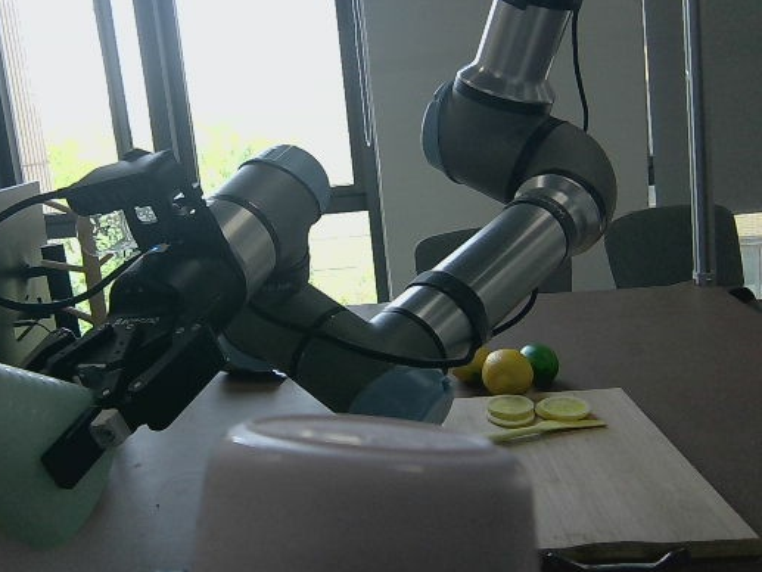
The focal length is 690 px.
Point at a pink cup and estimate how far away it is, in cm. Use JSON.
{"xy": [364, 496], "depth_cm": 8.9}
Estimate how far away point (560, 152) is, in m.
0.65
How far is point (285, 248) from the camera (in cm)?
49.6
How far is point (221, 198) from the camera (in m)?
0.48
